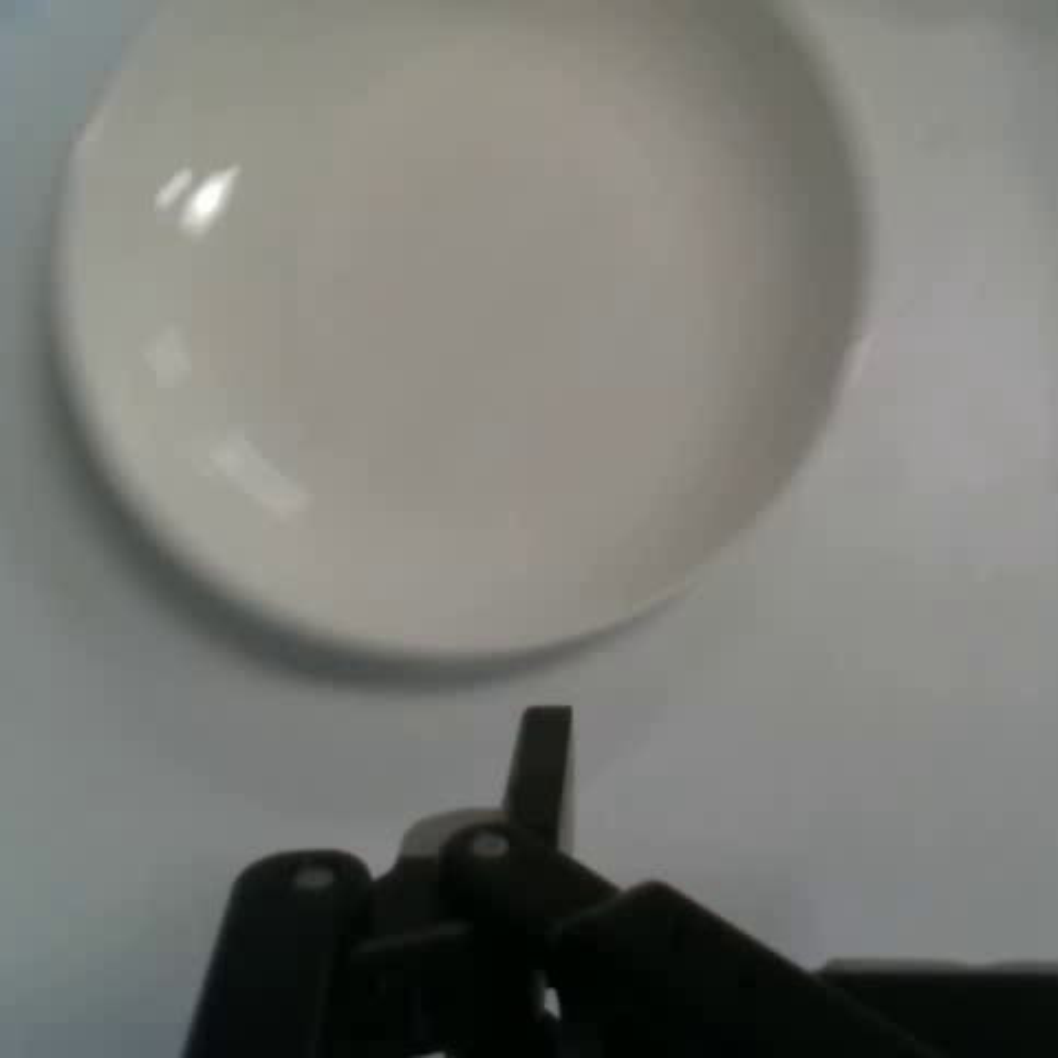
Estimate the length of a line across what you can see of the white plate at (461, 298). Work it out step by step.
True size ≈ 17.5 cm
Edges: (60, 329), (851, 329)
Apparent size = 851 - 60 = 791 px
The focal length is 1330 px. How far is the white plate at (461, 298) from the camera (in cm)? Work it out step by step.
Depth = focal length · true size / apparent size = 1330 · 17.5 / 791 = 29.4 cm
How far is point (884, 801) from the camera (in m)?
0.310
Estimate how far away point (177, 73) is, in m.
0.300
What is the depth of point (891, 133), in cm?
33.6
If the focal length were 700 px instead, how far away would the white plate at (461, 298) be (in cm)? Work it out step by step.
Depth = focal length · true size / apparent size = 700 · 17.5 / 791 = 15.5 cm
